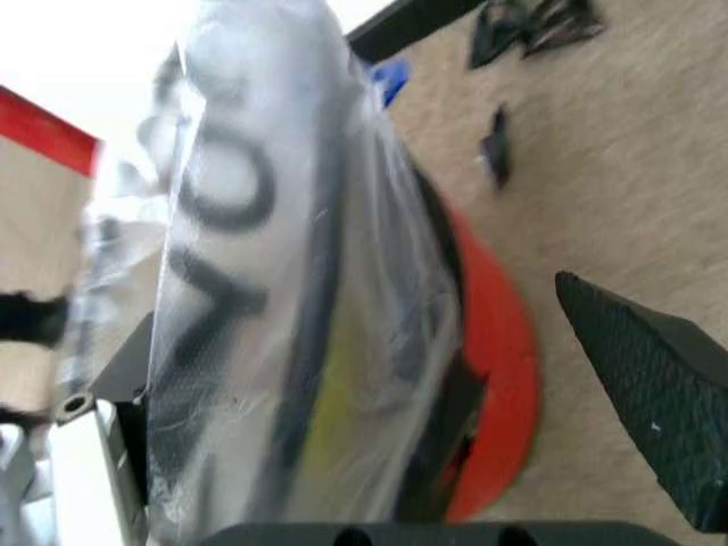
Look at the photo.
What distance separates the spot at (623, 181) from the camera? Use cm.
29
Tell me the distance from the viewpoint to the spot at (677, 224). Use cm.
26
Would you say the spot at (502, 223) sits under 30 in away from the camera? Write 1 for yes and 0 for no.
1
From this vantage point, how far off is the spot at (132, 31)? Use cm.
53
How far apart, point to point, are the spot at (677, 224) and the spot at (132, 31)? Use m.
0.67
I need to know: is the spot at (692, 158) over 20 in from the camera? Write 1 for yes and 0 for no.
0
